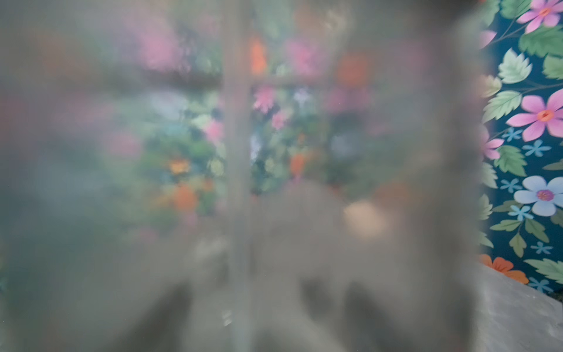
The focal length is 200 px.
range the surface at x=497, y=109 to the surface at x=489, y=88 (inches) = 2
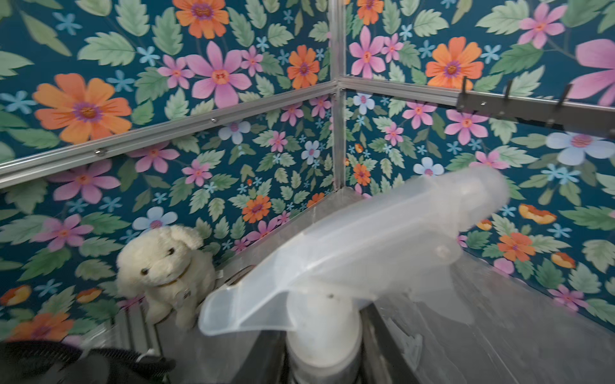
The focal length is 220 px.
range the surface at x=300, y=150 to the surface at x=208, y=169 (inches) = 12
